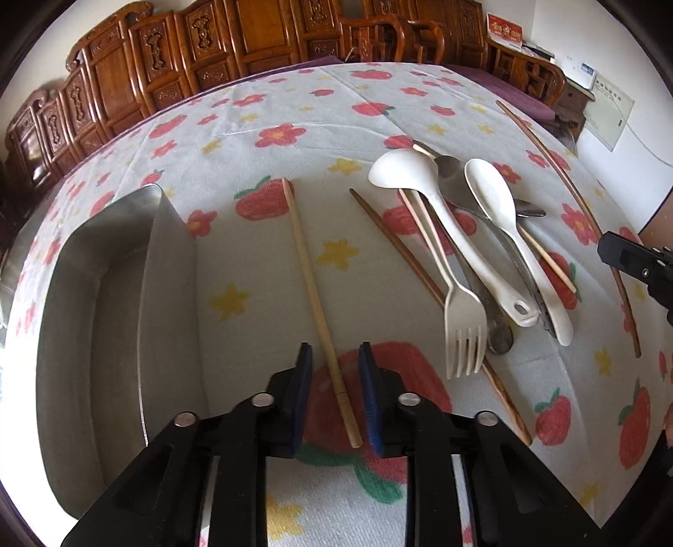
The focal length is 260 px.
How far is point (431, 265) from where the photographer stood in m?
0.153

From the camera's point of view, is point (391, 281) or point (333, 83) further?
point (333, 83)

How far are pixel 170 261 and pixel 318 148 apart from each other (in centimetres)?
16.9

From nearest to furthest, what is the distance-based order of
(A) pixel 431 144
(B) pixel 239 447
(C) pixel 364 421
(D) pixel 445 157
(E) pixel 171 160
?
(B) pixel 239 447
(C) pixel 364 421
(D) pixel 445 157
(A) pixel 431 144
(E) pixel 171 160

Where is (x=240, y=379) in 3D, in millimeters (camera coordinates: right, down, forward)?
(-51, 50, 125)

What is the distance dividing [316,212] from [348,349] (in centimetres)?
9.9

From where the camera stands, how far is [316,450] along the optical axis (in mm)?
107

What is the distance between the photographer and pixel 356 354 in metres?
0.130

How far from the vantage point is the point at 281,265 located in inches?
6.22

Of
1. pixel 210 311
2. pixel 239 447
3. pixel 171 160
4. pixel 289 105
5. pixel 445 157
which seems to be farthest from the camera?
pixel 289 105

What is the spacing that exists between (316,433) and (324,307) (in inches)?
2.66

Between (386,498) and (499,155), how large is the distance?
315 millimetres

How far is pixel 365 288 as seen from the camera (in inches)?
5.81

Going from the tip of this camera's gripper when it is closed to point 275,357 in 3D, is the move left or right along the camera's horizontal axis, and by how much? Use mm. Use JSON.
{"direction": "left", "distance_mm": 32}

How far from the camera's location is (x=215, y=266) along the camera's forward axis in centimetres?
16.1

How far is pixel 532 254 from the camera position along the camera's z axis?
0.479ft

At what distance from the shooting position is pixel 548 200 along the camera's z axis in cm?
18.3

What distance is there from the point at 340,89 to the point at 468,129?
0.198m

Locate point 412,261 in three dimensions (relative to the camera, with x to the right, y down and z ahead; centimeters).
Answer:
(4.6, -1.5, 15.1)

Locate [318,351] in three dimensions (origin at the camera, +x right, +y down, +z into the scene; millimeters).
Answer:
(-9, 34, 131)

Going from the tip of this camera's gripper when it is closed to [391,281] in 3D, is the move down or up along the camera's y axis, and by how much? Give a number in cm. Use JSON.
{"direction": "up", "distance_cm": 3.7}

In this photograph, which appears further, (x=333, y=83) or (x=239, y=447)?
(x=333, y=83)

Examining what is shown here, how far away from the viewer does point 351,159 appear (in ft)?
0.683

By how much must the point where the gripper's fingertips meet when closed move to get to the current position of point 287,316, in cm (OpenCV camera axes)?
(-2.7, -1.8, 1.1)

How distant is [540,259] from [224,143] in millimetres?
331

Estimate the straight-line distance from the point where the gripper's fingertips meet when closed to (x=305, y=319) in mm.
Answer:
26

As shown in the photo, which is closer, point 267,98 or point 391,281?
point 391,281
